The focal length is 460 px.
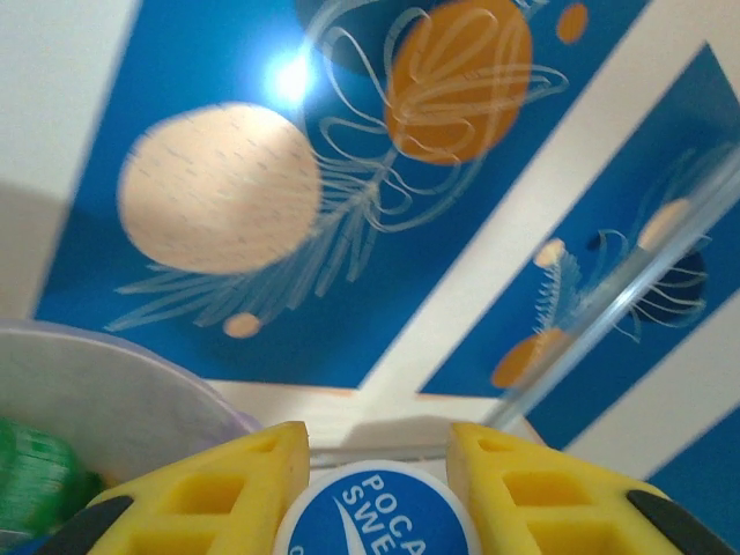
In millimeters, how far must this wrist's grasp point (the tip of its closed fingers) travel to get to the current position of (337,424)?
645

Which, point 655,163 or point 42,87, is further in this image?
point 655,163

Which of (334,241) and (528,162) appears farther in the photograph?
(528,162)

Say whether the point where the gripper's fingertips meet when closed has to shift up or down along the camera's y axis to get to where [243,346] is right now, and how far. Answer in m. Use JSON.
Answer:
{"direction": "down", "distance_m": 0.044}

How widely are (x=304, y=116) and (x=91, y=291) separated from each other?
0.241m

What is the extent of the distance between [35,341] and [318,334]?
33.4 cm

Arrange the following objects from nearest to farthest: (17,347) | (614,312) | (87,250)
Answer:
(17,347)
(87,250)
(614,312)

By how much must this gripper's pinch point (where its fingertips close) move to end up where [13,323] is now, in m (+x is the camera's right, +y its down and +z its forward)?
(-0.199, -0.009, 0.155)

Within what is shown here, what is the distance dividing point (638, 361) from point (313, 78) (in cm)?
72.3

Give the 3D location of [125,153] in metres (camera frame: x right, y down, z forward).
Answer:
(-0.185, -0.093, 0.340)

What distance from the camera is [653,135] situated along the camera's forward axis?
0.602 meters

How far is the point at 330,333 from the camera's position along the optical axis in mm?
569

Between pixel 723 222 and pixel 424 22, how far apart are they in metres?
0.637

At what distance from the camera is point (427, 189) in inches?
19.34

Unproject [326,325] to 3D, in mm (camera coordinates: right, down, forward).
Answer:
(-54, 59, 558)

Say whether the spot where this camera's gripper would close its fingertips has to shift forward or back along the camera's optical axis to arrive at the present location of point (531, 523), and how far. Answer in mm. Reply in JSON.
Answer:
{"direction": "back", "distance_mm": 36}

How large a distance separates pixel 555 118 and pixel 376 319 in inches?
12.53

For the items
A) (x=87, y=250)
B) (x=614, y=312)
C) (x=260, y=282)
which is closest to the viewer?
(x=87, y=250)

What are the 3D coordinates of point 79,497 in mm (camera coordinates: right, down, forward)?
(-176, 133, 272)

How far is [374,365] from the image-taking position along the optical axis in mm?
653

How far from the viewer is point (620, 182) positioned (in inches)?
24.96

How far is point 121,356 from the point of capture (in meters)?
0.277

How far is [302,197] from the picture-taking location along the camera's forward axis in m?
0.430

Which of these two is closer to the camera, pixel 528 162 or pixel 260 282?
pixel 260 282

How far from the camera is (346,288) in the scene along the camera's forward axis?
0.532 m

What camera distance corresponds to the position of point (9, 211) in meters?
0.330

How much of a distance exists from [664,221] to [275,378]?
2.221 feet
